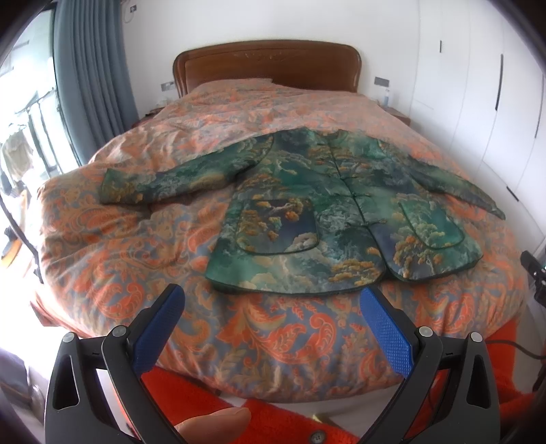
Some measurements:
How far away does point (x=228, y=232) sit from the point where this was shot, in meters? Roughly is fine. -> 0.36 meters
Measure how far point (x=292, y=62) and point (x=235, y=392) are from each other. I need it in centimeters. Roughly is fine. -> 213 centimeters
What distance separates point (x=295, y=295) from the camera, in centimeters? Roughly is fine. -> 28 centimeters
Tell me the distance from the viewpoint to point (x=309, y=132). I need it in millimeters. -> 659 millimeters
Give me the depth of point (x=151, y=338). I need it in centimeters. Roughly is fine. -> 7 centimeters
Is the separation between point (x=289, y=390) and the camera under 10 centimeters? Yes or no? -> no
